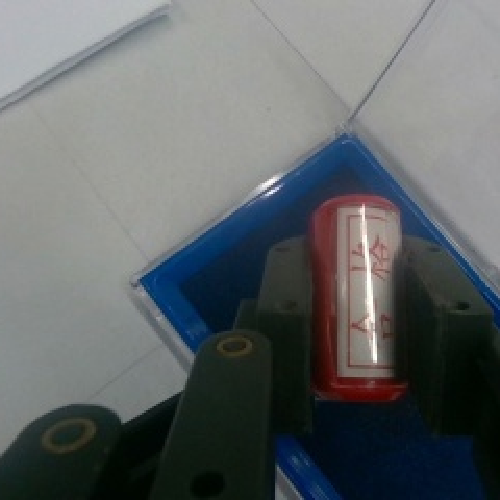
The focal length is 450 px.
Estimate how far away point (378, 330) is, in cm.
9.2
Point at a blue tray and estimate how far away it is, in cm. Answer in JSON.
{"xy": [371, 455], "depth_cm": 12.8}
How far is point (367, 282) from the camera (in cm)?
9.4
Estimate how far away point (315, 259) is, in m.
0.102
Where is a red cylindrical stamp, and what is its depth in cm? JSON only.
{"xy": [355, 234], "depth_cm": 9.7}
